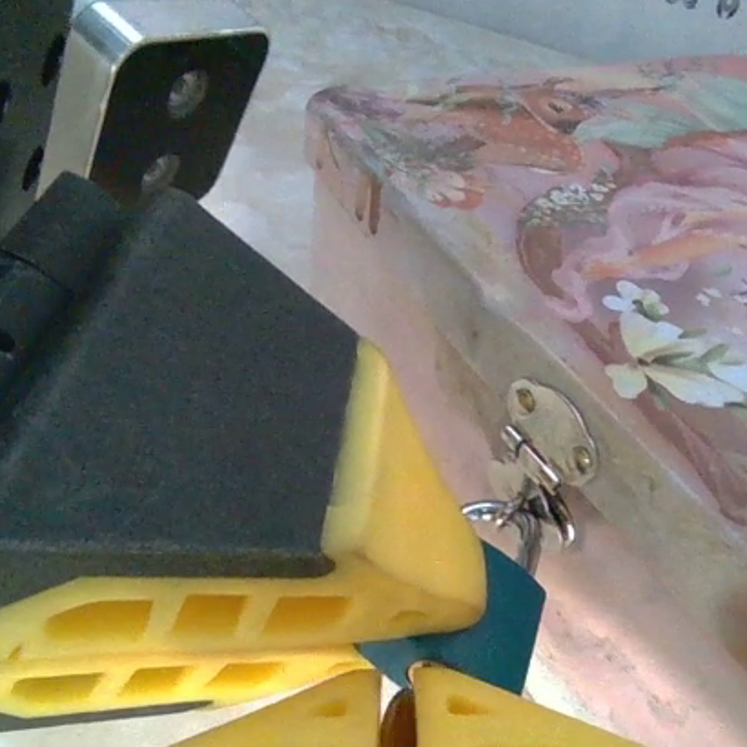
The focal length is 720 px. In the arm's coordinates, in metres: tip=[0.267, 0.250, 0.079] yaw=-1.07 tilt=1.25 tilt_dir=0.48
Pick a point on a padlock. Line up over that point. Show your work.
Padlock: at (500, 618)
Spot straight below the gripper: (396, 704)
Error right in the image ≈ 0.014 m
Error up in the image ≈ 0.013 m
Image right, in the arm's axes = (cos(yaw), sin(yaw)) = (cos(-1.07), sin(-1.07)) = (0.480, -0.877)
Image up, in the arm's axes = (-sin(yaw), cos(yaw)) = (0.877, 0.480)
Move = error right × image right + error up × image up = 0.014 × (0.480, -0.877) + 0.013 × (0.877, 0.480) = (0.018, -0.006) m
Goal = tip + move = (0.267, 0.250) + (0.018, -0.006) = (0.285, 0.244) m
Distance to move = √(0.018² + (-0.006)²) = 0.019 m
Already lined up (within 0.02 m)? 0.019 < 0.02, so yes
